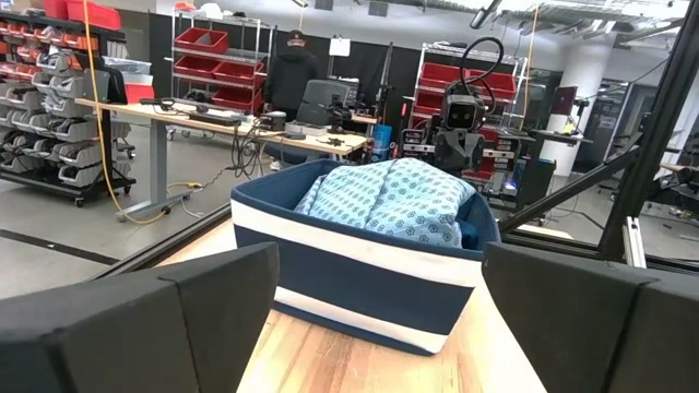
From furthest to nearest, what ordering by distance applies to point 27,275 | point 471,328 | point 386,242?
1. point 27,275
2. point 471,328
3. point 386,242

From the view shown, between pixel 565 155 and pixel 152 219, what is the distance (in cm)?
430.7

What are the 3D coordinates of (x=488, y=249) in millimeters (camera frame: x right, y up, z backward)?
(41, -15, -107)

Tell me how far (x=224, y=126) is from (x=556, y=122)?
11.125 ft

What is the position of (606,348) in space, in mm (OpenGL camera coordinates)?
(47, -27, -64)

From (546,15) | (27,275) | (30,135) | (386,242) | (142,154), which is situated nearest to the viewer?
(386,242)

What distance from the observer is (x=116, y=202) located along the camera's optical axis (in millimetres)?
2531

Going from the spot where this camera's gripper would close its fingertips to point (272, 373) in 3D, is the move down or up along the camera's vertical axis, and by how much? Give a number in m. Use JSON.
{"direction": "down", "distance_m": 0.141}

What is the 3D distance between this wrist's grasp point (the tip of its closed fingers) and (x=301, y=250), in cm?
25.3

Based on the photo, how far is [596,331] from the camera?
0.218 ft

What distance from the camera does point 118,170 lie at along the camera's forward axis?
9.033 feet

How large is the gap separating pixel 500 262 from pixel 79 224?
2.835 m

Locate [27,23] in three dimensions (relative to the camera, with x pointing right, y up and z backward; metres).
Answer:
(-2.144, 1.163, -2.318)

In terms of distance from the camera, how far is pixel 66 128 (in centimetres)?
235.3

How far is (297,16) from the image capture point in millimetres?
4606

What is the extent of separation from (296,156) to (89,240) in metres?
1.352

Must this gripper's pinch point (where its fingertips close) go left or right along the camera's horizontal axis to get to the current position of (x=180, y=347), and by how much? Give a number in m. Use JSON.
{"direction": "left", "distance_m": 0.037}

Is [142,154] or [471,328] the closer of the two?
[471,328]

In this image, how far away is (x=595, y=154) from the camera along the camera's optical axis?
4186mm

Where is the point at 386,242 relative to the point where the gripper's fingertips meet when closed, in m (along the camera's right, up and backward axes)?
(0.020, -0.020, -0.212)

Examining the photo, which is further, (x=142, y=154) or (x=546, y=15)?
(x=546, y=15)

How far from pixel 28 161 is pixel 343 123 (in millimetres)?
2317

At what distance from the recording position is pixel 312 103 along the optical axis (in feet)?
8.979

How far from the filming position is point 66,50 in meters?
2.279

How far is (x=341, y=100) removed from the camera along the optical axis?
8.362 ft

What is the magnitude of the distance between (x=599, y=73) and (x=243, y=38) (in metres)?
4.456

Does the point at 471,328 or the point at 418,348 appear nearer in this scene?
the point at 418,348
